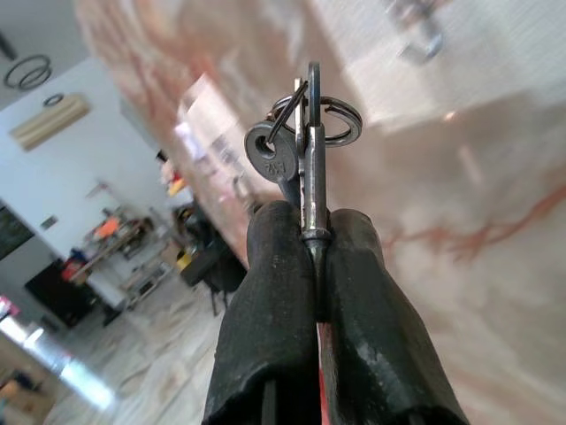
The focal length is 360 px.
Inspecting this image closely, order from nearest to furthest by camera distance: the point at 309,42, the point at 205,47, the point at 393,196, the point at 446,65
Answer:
the point at 446,65
the point at 309,42
the point at 393,196
the point at 205,47

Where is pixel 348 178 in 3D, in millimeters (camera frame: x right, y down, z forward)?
(40, -23, 227)

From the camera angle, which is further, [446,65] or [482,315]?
[482,315]

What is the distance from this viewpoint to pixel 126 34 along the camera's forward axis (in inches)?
14.03

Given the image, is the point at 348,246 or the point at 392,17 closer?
the point at 348,246

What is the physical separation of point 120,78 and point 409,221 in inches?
16.61

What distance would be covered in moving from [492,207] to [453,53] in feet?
0.236

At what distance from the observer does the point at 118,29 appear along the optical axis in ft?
1.188

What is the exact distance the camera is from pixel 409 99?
0.156 metres

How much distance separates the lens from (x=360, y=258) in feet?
0.242

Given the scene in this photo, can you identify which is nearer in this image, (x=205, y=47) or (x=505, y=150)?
(x=505, y=150)

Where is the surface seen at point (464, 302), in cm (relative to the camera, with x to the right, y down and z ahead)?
(10.9, 5.4, 21.8)

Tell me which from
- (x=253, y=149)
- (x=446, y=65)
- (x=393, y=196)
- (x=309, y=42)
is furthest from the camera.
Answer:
(x=393, y=196)

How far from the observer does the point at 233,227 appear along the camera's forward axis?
0.488 m

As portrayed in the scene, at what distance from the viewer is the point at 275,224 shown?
89mm

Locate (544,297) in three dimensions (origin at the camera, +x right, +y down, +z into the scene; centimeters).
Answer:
(12.5, 4.0, 17.1)

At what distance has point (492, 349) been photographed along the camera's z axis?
0.741 feet

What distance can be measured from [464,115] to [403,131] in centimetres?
3.3

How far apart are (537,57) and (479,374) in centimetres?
22.3

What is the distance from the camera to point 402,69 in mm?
149

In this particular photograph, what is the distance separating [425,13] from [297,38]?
2.92 inches

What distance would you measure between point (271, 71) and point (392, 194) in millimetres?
104

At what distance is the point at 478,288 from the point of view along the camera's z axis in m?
0.202
